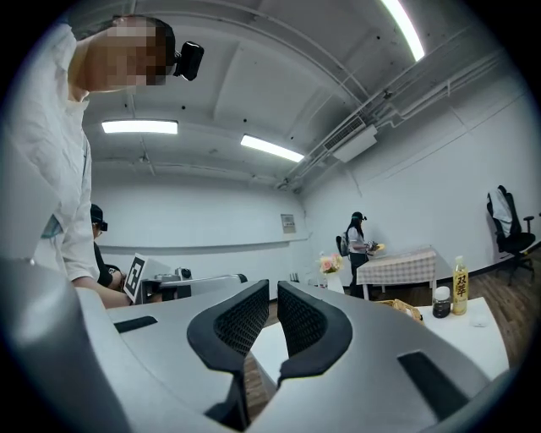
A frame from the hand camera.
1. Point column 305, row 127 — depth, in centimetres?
About 214.9 centimetres.
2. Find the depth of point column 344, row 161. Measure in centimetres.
Roughly 239.4 centimetres from the viewpoint.
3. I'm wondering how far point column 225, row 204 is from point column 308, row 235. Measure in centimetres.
Around 241.8 centimetres.
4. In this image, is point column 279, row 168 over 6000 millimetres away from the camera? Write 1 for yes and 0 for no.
0
